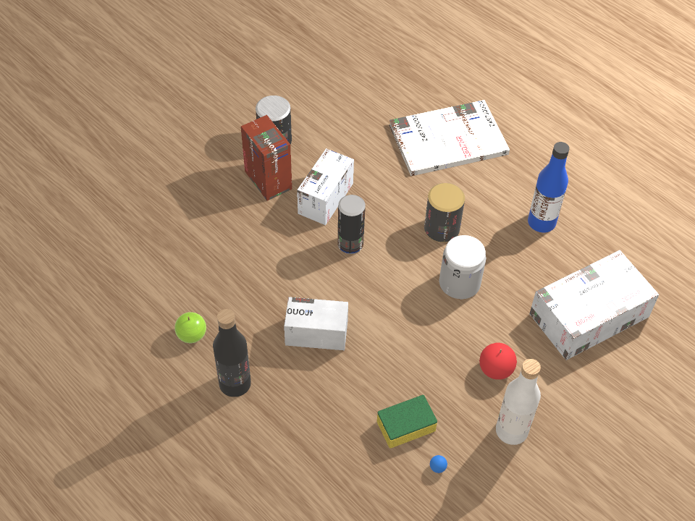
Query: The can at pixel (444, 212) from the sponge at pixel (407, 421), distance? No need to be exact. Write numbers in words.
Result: forty-four centimetres
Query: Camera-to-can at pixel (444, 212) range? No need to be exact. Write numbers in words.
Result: two hundred fifteen centimetres
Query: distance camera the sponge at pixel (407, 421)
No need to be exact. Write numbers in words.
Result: one hundred ninety-five centimetres
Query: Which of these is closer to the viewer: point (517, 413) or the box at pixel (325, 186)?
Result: point (517, 413)
